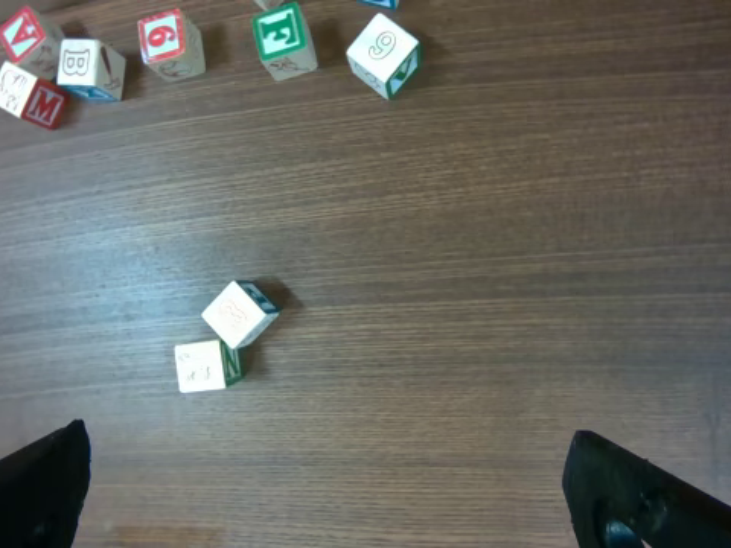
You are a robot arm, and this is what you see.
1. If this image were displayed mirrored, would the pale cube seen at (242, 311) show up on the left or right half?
Right
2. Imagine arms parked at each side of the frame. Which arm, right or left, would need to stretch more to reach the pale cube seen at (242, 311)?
Right
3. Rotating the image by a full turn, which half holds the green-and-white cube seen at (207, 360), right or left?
Left
